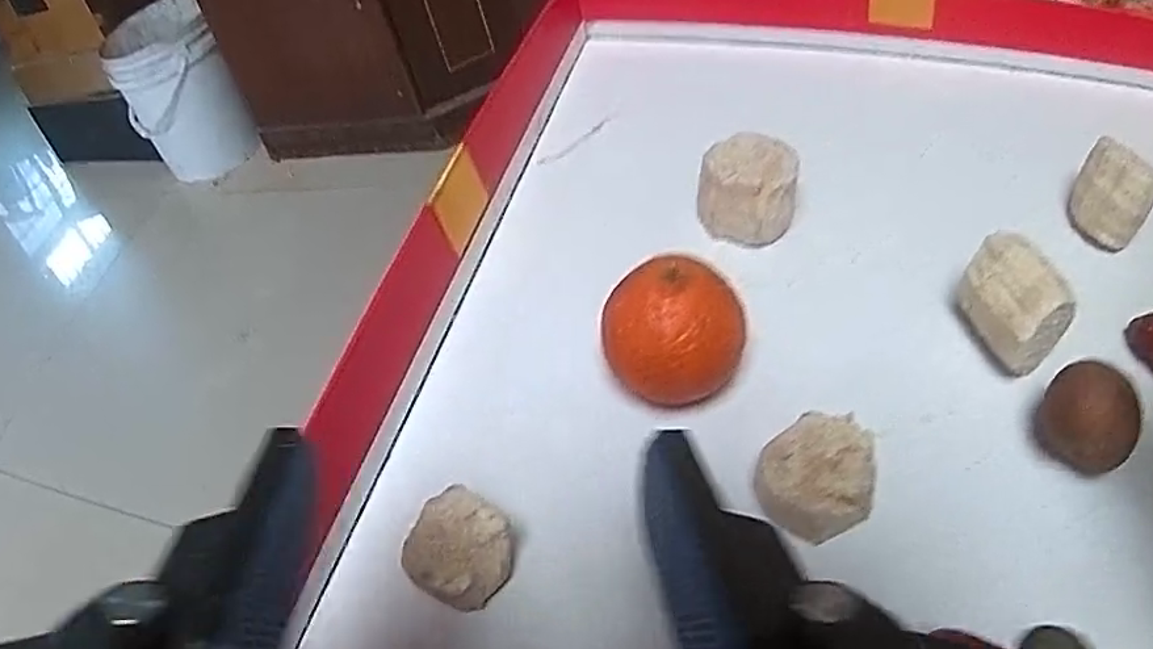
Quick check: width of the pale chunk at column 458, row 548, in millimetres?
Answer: About 22 millimetres.
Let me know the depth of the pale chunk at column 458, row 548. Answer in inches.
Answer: About 6.0 inches.
